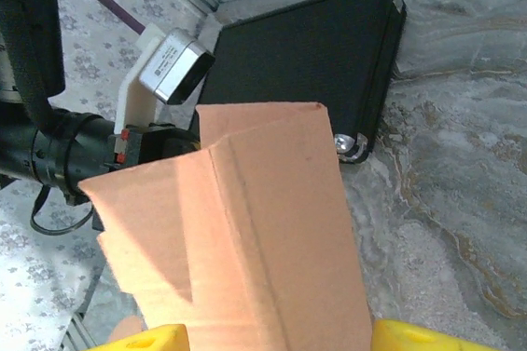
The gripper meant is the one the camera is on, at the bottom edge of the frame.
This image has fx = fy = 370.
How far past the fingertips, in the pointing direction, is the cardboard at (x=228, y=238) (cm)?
1.3 cm

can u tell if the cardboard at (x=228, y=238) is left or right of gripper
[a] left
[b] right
[a]

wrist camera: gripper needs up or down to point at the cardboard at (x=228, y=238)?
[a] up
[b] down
[a]

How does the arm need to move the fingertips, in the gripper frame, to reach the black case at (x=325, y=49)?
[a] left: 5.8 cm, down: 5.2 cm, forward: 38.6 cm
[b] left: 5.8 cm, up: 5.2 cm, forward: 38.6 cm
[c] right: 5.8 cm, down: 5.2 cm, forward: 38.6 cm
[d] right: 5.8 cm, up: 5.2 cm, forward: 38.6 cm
[d]

